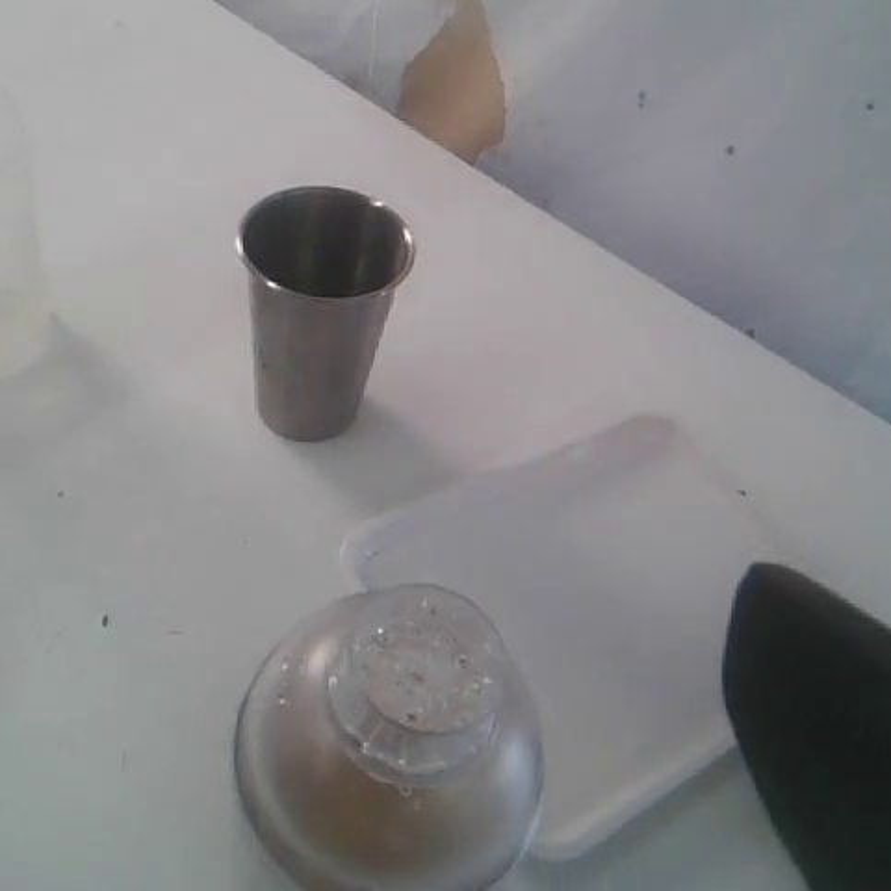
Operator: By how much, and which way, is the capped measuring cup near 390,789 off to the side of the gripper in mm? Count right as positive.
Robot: +9
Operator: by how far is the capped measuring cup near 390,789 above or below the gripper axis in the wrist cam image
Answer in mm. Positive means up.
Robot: -93
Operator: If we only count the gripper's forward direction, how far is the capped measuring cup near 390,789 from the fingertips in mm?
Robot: 76
